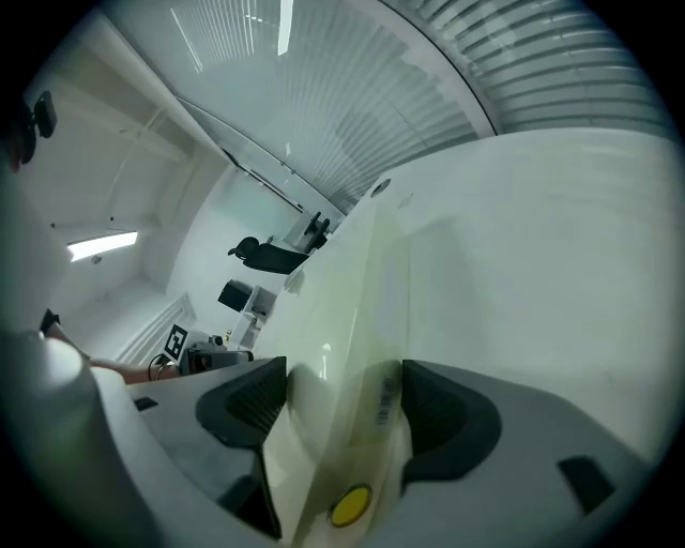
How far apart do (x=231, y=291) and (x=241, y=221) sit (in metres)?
1.270

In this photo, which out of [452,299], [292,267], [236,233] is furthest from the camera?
[236,233]

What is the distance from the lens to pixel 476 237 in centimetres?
11.7

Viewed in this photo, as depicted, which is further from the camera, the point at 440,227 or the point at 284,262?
the point at 284,262

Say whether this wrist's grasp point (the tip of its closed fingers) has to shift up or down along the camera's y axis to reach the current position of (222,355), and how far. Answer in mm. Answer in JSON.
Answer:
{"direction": "down", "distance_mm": 56}

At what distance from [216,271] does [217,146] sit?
2.147m

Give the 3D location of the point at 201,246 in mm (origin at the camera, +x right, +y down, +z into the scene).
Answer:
(-2628, -570, 2427)

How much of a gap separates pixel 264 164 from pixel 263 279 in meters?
2.257

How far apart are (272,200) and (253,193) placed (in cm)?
37.8

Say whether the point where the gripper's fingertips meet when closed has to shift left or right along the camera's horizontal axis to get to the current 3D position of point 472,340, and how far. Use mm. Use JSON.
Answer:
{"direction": "right", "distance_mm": 92}

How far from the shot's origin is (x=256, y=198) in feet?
8.287

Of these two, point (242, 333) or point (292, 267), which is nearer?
point (292, 267)

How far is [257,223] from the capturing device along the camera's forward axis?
104.72 inches

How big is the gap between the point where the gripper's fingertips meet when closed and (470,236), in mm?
155

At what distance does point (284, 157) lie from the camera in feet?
2.798

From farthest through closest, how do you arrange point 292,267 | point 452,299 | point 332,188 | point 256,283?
point 256,283
point 292,267
point 332,188
point 452,299

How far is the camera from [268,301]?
10.194ft

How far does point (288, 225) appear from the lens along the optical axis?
285.5 cm

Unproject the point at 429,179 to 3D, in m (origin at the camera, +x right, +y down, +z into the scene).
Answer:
(0.144, -0.163, 0.225)

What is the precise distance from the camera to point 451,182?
179 mm

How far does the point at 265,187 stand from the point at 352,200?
248.8 cm

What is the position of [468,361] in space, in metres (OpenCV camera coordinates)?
(0.079, 0.053, 0.080)

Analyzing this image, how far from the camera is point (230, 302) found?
245.2cm

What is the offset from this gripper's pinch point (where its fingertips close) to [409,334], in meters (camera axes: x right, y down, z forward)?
(0.063, -0.005, 0.019)

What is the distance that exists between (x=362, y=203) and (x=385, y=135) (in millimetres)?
192

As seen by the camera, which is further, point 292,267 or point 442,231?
point 292,267

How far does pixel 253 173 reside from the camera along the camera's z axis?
236.3 cm
